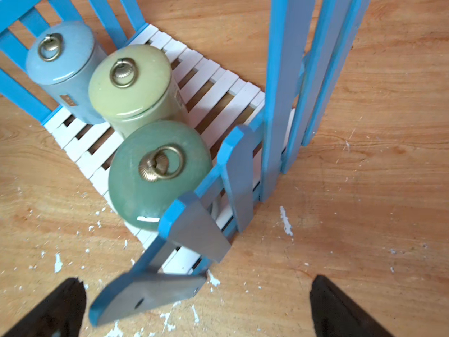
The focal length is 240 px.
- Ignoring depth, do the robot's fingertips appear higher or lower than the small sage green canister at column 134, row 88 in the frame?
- Lower
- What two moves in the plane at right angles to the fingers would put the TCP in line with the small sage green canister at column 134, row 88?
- Left 2.1 inches; up 1.6 inches
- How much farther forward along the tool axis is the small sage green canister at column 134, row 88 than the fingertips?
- 5.8 inches
